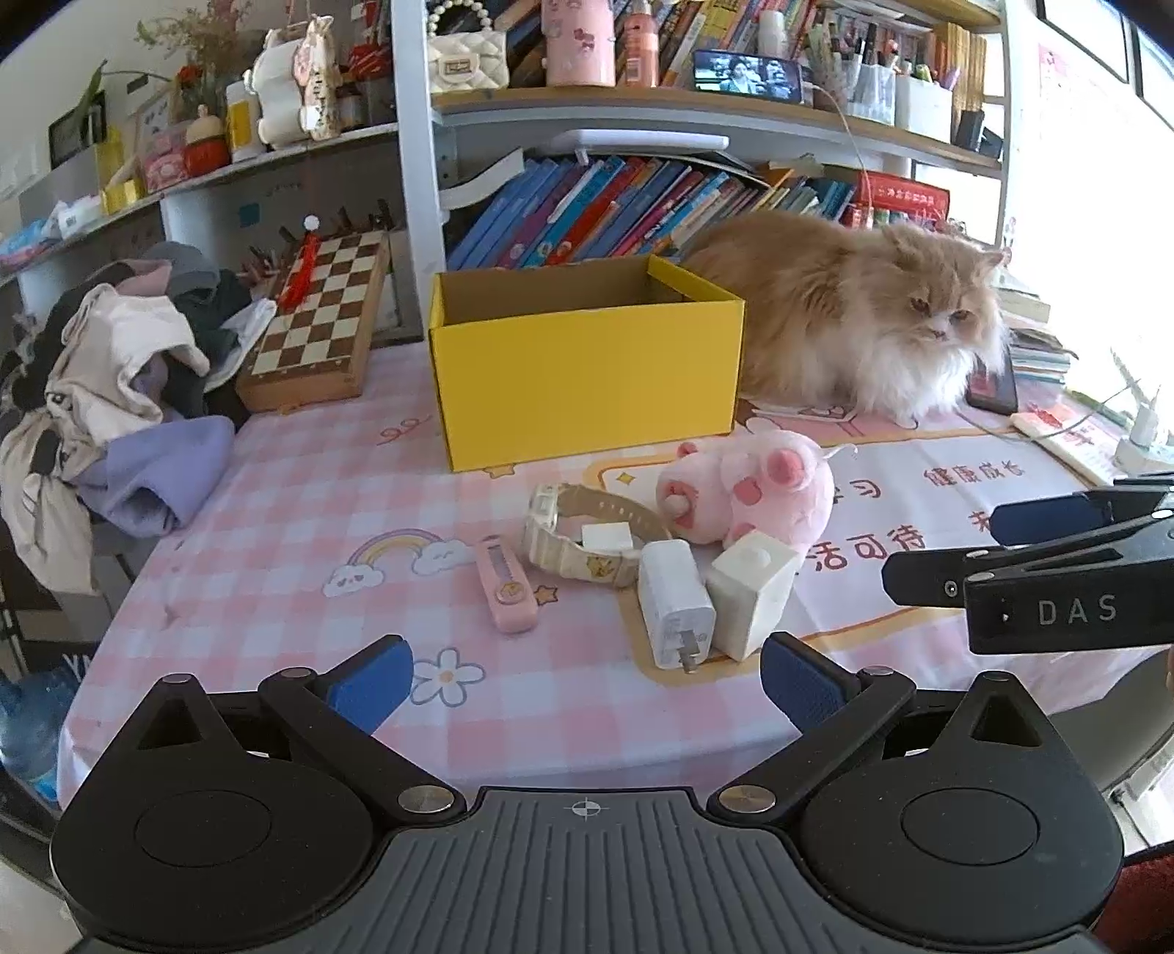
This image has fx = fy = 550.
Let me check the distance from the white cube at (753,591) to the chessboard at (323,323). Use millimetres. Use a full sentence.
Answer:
From the white cube at (753,591) to the chessboard at (323,323) it is 538 mm.
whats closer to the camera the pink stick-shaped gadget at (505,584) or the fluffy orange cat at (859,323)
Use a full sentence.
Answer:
Looking at the pink stick-shaped gadget at (505,584) and the fluffy orange cat at (859,323), what sits nearer the lens is the pink stick-shaped gadget.
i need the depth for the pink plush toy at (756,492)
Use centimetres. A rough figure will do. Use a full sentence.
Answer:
Along the camera's viewing axis, the pink plush toy at (756,492) is 29 cm out.
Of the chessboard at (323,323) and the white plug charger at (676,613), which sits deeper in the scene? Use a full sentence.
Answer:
In this photo, of the chessboard at (323,323) and the white plug charger at (676,613), the more distant one is the chessboard.
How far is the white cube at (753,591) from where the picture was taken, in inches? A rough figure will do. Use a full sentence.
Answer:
Relative to the camera, the white cube at (753,591) sits at a depth of 9 in.
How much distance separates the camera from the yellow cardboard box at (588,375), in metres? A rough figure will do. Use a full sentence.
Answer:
The z-distance from the camera to the yellow cardboard box at (588,375) is 0.39 m.
